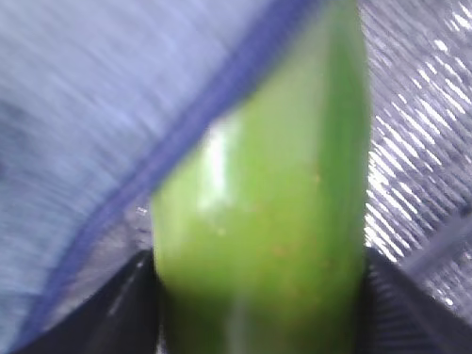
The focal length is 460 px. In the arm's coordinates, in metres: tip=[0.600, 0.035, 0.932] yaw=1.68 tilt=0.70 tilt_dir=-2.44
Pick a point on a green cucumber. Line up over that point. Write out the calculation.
Green cucumber: at (266, 235)
Going straight down, the gripper lands at: (253, 276)
Gap right in the image: about 0.013 m
Gap up in the image: about 0.011 m
Image right, in the arm's axes = (cos(yaw), sin(yaw)) = (cos(1.68), sin(1.68)) = (-0.109, 0.994)
Image up, in the arm's axes = (-sin(yaw), cos(yaw)) = (-0.994, -0.109)
Move = gap right * image right + gap up * image up = 0.013 * (-0.109, 0.994) + 0.011 * (-0.994, -0.109) = (-0.012, 0.012) m
Target = tip + move = (0.600, 0.035) + (-0.012, 0.012) = (0.588, 0.047) m
Length of the move = sqrt((-0.012)^2 + 0.012^2) = 0.017 m
Lined up to begin with (within 0.02 m)? 0.017 < 0.02, so yes
